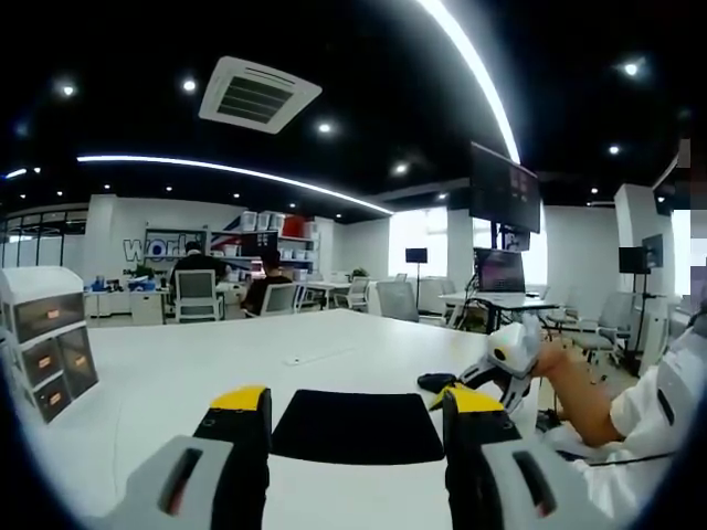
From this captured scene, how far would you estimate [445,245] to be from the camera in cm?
521.0

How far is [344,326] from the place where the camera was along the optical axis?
3.404ft

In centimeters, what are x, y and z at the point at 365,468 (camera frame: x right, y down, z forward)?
(0.9, 24.8, 23.0)

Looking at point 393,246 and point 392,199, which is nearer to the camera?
point 392,199

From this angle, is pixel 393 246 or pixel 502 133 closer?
pixel 502 133

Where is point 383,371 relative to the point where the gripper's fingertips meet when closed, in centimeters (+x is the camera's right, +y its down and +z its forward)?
(6.9, 18.5, 43.7)

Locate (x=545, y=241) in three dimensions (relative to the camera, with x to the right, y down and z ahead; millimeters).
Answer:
(3599, -738, 3354)

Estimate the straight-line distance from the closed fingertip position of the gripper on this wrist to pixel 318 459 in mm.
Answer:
233

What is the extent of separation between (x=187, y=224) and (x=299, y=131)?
331.6cm

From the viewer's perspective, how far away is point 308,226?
19.088 ft

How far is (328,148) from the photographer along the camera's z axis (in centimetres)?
311.2

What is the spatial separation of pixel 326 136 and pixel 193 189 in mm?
3284

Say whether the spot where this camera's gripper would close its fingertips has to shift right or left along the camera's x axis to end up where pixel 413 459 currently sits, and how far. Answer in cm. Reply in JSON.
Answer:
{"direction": "right", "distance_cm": 8.0}

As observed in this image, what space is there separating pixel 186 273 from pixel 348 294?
2.606 metres

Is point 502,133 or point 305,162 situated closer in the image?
point 502,133

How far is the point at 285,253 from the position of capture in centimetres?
544.3

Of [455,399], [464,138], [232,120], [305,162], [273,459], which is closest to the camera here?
[455,399]

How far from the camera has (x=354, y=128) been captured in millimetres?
2593

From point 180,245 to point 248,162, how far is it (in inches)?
92.09

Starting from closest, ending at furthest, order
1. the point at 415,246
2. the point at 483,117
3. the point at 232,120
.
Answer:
the point at 232,120 < the point at 483,117 < the point at 415,246

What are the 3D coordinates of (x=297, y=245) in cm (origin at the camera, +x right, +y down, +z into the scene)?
(-152.2, -85.7, 570.9)

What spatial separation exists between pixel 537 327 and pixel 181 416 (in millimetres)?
572

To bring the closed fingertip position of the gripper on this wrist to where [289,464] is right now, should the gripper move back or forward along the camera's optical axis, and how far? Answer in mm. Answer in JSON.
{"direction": "forward", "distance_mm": 101}

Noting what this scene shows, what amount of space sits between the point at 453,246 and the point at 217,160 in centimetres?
518.0

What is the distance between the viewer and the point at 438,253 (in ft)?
17.525

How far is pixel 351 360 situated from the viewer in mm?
631

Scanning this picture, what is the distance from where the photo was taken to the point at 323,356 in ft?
2.159
